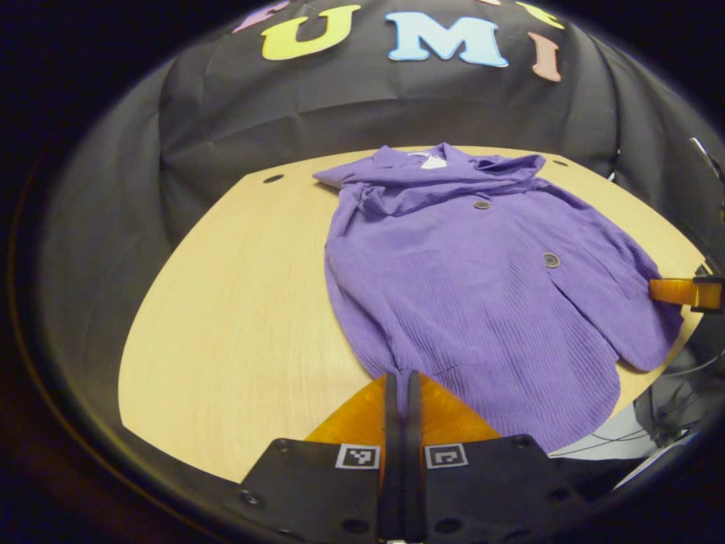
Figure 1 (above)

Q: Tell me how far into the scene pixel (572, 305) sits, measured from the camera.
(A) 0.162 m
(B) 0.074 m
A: (A) 0.162 m
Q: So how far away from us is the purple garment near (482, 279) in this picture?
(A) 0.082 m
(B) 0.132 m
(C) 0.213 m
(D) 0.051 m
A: (C) 0.213 m
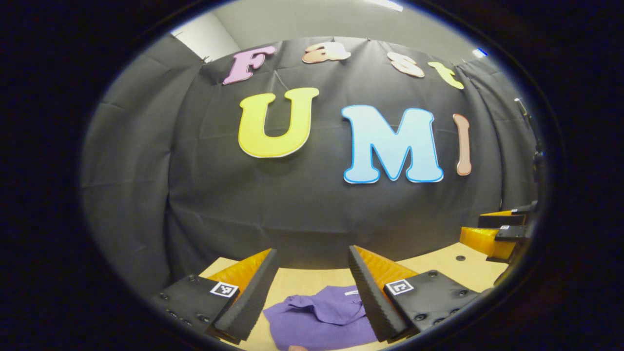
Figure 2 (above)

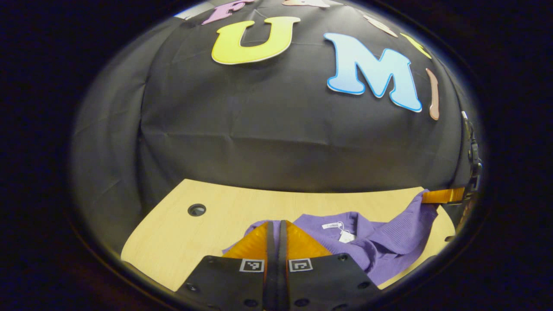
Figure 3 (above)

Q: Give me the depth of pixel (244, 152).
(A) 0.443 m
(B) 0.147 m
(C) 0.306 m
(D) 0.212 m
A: (A) 0.443 m
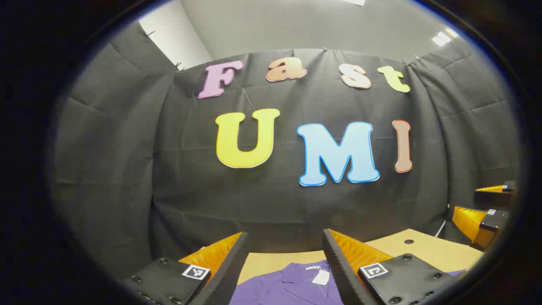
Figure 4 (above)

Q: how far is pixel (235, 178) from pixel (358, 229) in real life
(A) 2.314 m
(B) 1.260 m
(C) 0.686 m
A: (C) 0.686 m
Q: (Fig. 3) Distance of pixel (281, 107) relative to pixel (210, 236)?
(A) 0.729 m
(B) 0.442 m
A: (B) 0.442 m
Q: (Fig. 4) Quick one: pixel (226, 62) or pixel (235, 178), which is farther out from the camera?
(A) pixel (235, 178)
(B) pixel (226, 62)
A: (B) pixel (226, 62)
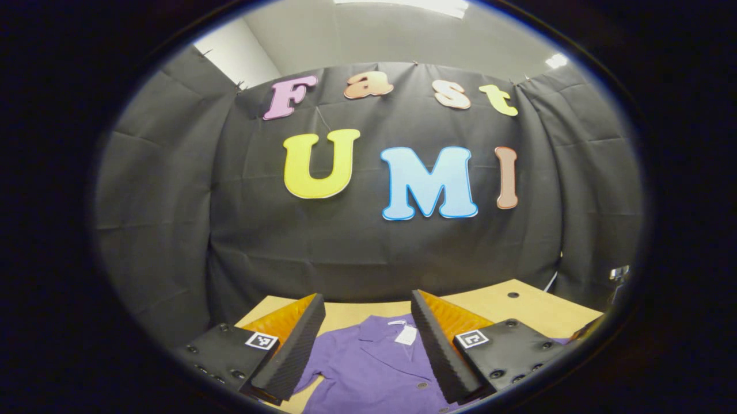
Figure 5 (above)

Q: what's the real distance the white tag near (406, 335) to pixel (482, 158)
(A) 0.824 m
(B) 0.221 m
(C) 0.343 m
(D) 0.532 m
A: (A) 0.824 m
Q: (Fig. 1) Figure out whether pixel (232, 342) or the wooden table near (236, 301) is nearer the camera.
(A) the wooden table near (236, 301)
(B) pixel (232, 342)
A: (B) pixel (232, 342)
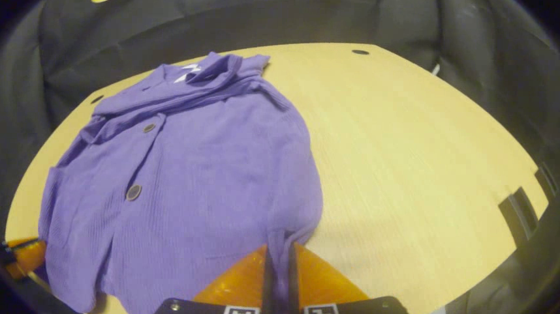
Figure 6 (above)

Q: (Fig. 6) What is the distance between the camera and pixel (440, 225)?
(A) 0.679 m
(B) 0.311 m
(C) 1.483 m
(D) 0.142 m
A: (D) 0.142 m
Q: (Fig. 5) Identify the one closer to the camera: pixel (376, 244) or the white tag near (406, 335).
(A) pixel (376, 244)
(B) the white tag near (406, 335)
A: (B) the white tag near (406, 335)
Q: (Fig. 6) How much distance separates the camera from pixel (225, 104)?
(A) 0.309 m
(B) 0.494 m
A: (A) 0.309 m
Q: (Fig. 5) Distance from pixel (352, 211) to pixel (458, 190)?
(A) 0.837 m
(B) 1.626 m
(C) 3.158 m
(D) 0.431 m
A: (D) 0.431 m
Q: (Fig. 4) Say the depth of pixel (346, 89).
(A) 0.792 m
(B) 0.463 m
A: (A) 0.792 m
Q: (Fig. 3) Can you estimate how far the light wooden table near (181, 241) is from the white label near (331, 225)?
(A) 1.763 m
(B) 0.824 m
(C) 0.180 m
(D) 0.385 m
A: (D) 0.385 m
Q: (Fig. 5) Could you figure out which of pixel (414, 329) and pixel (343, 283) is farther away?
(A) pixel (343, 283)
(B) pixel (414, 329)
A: (A) pixel (343, 283)
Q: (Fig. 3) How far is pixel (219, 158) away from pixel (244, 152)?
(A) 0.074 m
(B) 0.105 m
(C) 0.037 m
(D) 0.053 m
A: (B) 0.105 m
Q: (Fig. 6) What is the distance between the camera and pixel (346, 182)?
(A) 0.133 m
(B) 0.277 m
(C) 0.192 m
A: (C) 0.192 m
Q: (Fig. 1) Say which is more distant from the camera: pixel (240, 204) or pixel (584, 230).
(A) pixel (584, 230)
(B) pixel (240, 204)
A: (B) pixel (240, 204)
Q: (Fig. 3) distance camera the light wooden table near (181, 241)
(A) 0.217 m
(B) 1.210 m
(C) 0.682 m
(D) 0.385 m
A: (A) 0.217 m
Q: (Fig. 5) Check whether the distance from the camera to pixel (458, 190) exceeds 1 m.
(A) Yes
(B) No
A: (B) No
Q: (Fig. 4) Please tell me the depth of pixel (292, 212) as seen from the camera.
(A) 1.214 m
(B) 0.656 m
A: (B) 0.656 m
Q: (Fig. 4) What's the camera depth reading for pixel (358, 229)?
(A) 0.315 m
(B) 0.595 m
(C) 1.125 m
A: (B) 0.595 m
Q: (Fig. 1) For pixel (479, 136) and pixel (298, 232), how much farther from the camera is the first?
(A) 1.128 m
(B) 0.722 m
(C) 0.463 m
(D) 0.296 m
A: (D) 0.296 m
